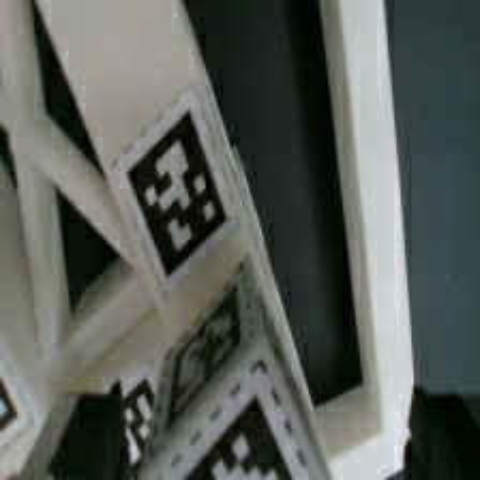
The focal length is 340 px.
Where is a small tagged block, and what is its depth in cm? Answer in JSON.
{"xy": [228, 408], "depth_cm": 6.7}
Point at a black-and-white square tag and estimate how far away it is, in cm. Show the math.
Location: (172, 181)
Endpoints: (132, 208), (221, 176)
Apparent size = √((221 - 132)² + (208 - 176)²) = 95 px
Actual size ≈ 2.6 cm
Distance = focal length · actual size / apparent size = 340 · 2.6 / 95 = 9.3 cm
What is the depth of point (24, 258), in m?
0.109
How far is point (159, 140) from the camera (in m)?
0.093
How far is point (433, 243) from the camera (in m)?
0.216
